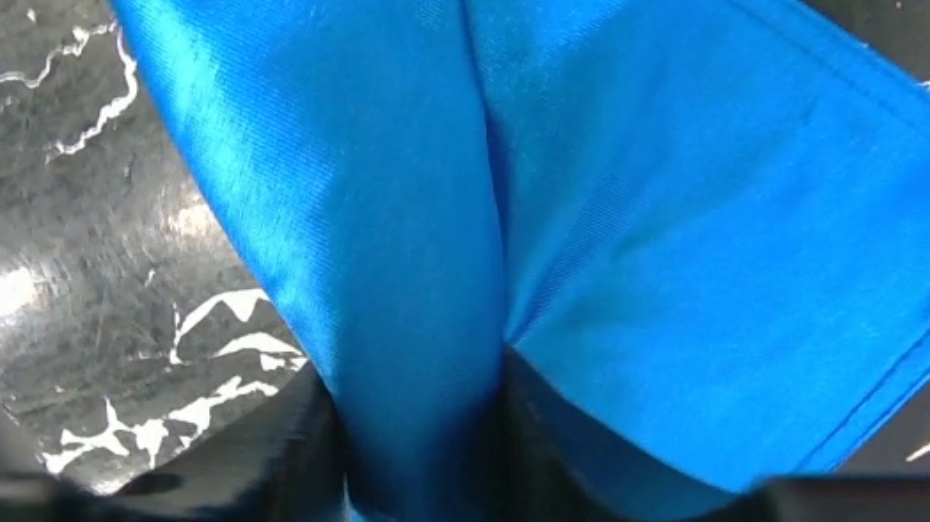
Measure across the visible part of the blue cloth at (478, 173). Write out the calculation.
Real size ~ 11.0 cm
Edges: (252, 268), (832, 26)
Apparent size = sqrt((832 - 252)**2 + (268 - 26)**2) = 628 px
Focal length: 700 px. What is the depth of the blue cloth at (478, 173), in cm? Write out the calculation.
Distance from the camera = focal length * real size / apparent size = 700 * 11.0 / 628 = 12.3 cm
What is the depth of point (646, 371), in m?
0.148
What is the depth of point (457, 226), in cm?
11.6
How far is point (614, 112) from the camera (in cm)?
12.8
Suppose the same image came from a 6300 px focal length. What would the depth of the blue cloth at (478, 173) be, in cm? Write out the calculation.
Distance from the camera = focal length * real size / apparent size = 6300 * 11.0 / 628 = 110.4 cm
